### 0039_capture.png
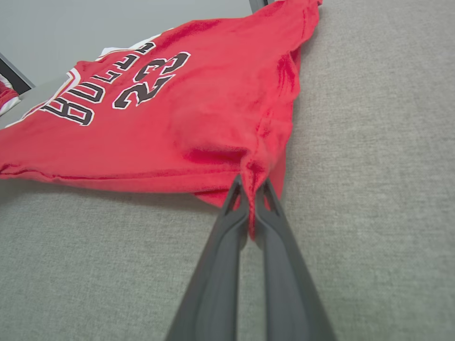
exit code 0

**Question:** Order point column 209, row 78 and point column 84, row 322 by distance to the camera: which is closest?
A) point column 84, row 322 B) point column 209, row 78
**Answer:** A)

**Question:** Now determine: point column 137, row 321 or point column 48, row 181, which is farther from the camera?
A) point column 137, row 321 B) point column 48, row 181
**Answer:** B)

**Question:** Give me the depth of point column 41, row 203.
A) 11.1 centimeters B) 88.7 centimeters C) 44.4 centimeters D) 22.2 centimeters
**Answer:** D)

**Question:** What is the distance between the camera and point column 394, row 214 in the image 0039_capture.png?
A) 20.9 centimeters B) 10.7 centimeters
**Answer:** B)

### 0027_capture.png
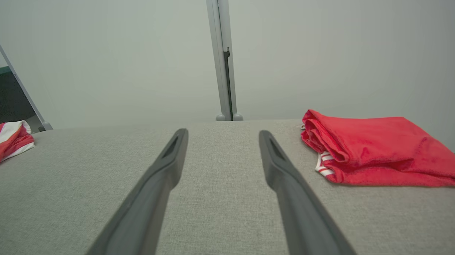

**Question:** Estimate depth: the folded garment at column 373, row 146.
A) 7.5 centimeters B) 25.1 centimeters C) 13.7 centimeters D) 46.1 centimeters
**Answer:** B)

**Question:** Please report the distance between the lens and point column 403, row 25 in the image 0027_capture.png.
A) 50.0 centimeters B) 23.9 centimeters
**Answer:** A)

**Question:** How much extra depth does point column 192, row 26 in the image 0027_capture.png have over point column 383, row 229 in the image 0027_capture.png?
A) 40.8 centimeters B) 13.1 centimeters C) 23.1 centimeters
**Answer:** A)

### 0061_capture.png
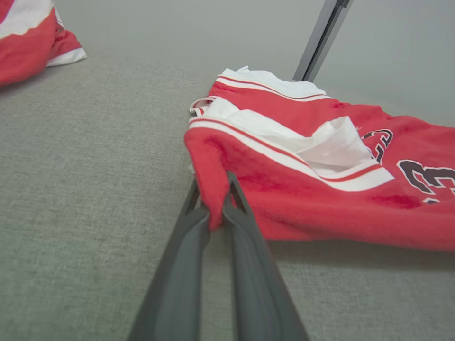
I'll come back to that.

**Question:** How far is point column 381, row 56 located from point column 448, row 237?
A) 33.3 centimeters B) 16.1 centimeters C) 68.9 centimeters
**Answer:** C)

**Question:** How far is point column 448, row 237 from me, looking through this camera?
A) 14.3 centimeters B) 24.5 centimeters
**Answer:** A)

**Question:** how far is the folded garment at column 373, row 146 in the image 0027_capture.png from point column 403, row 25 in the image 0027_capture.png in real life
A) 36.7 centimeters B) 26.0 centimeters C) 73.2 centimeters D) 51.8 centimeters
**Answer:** D)

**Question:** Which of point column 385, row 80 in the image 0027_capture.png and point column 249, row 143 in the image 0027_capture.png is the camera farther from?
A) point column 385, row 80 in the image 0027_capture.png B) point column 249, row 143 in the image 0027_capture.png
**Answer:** A)

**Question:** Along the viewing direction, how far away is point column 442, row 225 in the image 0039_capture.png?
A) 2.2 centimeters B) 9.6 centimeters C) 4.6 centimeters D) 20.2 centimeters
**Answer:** B)

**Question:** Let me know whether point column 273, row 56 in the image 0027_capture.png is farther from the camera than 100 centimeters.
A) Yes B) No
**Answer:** B)

